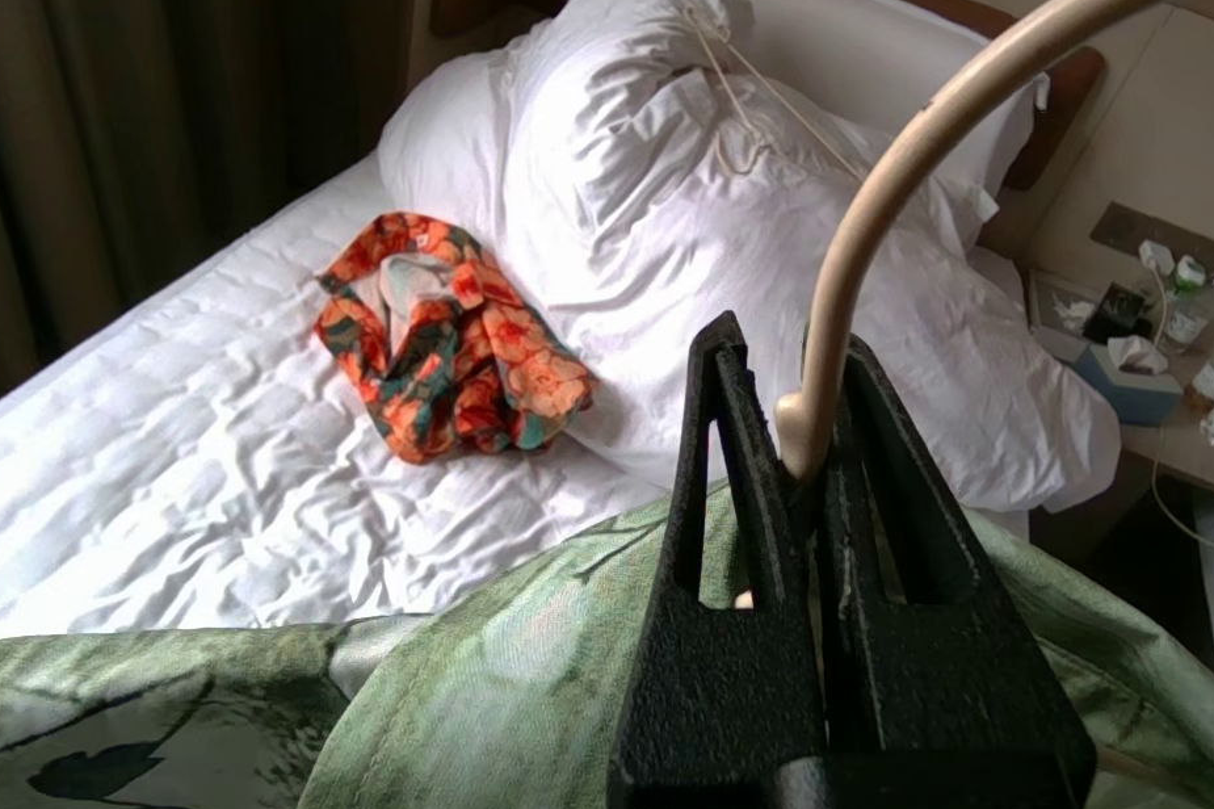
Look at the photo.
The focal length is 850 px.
On the image's horizontal axis, does the pillows at pixel (696, 174) fall left or right of the orange garment at pixel (448, 340)?

right

If the pillows at pixel (696, 174) were slid to the orange garment at pixel (448, 340), which way would it move in the image, down or up?

down

Is the orange garment at pixel (448, 340) too wide to fit in the gripper, which opens to 4.3 inches?

yep

